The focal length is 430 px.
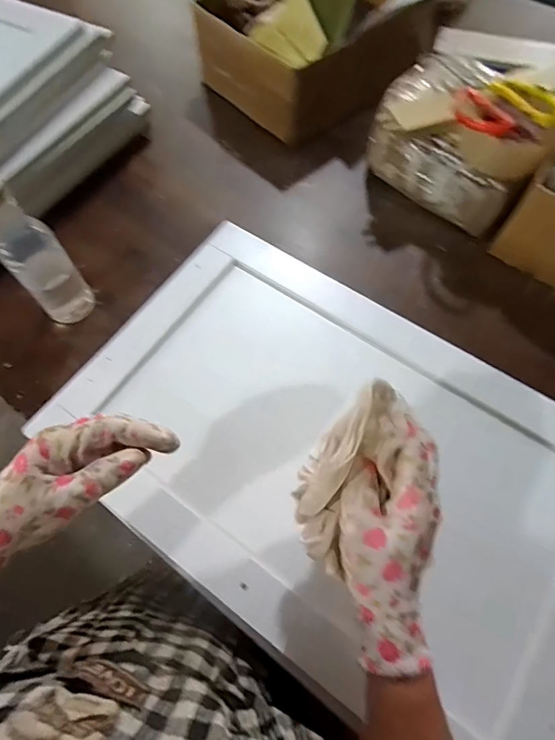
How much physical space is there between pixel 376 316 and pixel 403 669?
36.4 centimetres

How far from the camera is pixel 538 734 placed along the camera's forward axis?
0.350 m

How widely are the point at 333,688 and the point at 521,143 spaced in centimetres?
60.3

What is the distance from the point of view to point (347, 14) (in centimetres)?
68.7

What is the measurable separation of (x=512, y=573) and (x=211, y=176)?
2.037ft

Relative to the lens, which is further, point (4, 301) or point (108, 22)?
point (108, 22)

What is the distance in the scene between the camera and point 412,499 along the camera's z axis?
0.278 meters

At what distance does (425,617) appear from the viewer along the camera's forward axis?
413mm

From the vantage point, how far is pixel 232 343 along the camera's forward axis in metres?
0.509

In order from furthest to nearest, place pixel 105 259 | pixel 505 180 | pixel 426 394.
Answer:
pixel 105 259 → pixel 505 180 → pixel 426 394

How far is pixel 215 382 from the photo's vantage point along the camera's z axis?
49.6 centimetres

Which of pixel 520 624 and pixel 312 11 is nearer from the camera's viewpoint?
pixel 520 624

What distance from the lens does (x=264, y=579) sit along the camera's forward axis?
0.390m

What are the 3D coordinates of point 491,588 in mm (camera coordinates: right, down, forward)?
(195, 201, 402)

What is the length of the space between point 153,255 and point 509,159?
475 millimetres

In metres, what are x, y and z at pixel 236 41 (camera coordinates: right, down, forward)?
(-0.063, -0.492, 0.640)

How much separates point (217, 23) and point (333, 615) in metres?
0.793

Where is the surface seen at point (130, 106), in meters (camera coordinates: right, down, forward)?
(-0.224, -0.400, 0.640)

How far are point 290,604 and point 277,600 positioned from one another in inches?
0.48

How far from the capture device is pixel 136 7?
3.027 feet

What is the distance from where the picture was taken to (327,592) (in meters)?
0.382

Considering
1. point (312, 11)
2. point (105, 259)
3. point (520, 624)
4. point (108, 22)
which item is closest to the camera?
point (520, 624)

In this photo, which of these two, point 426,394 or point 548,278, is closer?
point 426,394
